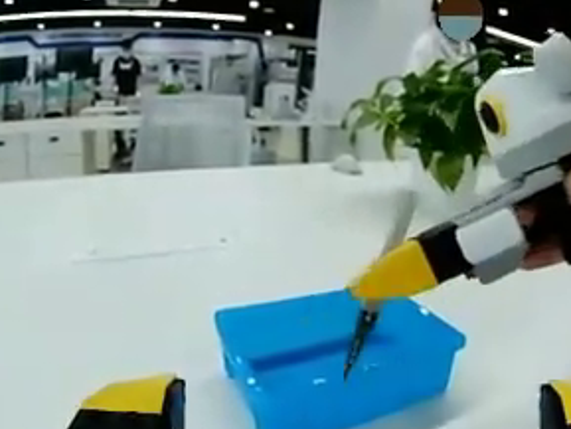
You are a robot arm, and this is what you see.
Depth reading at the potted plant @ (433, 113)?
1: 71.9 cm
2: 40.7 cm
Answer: 1: 71.9 cm
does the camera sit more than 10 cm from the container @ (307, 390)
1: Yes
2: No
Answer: 1: Yes
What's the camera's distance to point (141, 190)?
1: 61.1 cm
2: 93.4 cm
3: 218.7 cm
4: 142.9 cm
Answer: 2: 93.4 cm
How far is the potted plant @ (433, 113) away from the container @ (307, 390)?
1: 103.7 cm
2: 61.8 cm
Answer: 2: 61.8 cm
